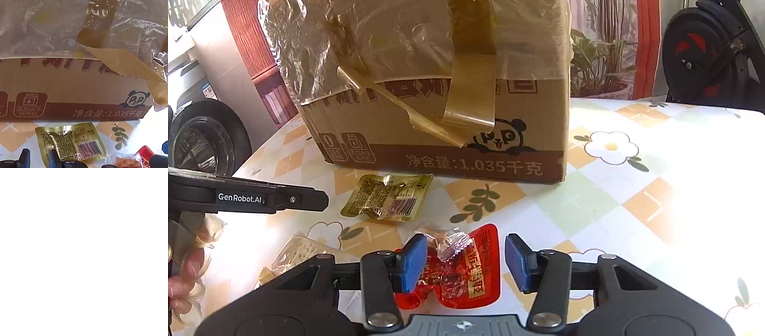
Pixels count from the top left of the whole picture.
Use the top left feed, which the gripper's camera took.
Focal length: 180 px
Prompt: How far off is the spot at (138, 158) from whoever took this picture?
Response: 22.1 centimetres

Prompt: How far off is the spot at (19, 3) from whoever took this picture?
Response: 12.6 centimetres

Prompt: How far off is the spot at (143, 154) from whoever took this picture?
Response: 22.8 centimetres

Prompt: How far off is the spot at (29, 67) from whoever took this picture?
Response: 16.8 centimetres

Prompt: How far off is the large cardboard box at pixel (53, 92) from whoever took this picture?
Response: 20.0 centimetres

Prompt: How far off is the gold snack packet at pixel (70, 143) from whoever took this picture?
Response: 21.4 centimetres

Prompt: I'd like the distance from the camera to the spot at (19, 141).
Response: 19.4 centimetres

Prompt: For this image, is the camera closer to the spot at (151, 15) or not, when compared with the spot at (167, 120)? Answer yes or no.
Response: Yes

